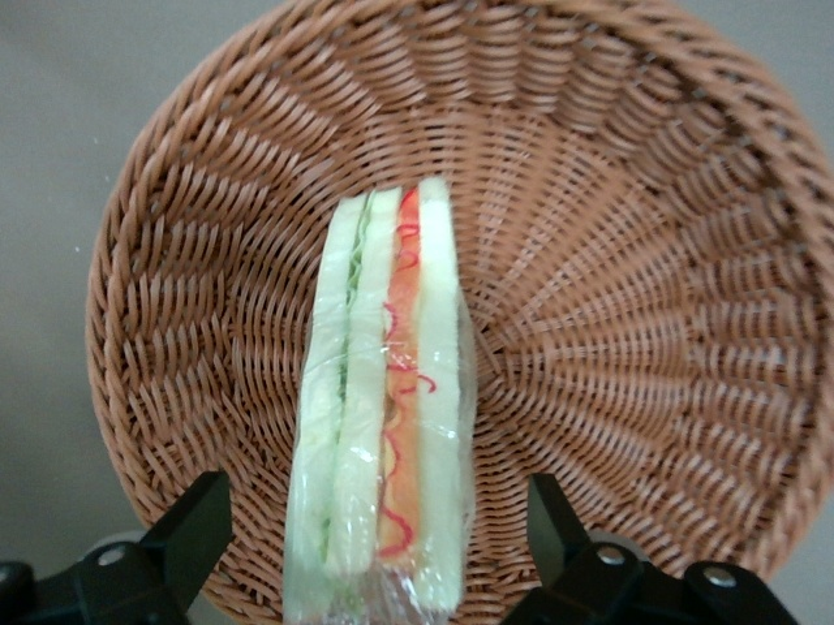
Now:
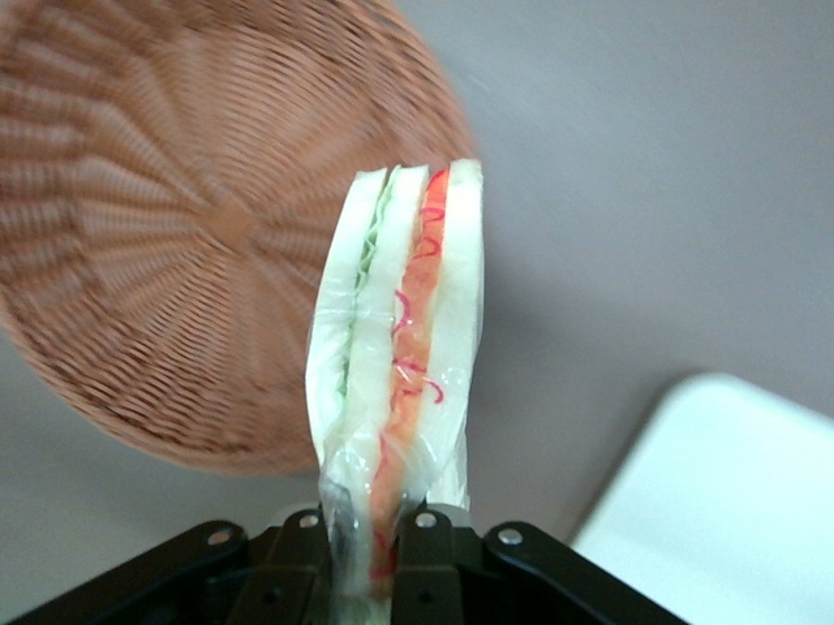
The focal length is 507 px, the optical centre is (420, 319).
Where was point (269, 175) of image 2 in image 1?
[518, 306]
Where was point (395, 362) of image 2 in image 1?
moved
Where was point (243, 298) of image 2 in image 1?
hidden
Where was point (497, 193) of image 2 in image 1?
hidden
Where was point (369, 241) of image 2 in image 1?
moved
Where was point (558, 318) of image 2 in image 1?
[807, 541]
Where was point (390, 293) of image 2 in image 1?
moved
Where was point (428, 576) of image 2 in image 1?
on the gripper
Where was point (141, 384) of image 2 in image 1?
[267, 535]
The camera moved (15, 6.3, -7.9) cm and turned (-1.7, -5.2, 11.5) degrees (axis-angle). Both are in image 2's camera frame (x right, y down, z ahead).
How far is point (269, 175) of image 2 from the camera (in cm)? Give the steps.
Same point in image 1: (518, 306)
Lens distortion: small
With the camera's turn undone = (518, 306) rotated by (1.7, 5.2, -11.5) degrees = (560, 266)
Disparity in x = 560 − 269 = 291 px
Pixels from centre = 560 − 420 = 140 px
Depth = (focal length × move right − pixels from centre × move ahead) ÷ disparity = (507 × 15 − 140 × (-7.9)) ÷ 291 = (7605 − (-1106)) ÷ 291 = 8711 ÷ 291 = 29.9 cm
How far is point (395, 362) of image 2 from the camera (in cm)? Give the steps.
Same point in image 1: it moved, so can't triangulate
Estimated depth ≈ 13.1 cm
